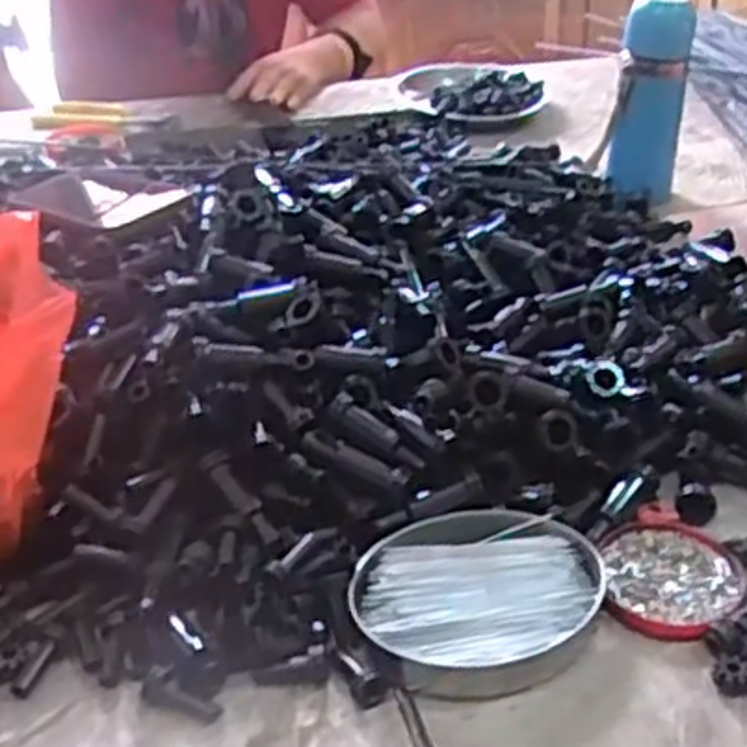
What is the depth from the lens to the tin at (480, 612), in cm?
58.5
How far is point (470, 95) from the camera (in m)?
1.26
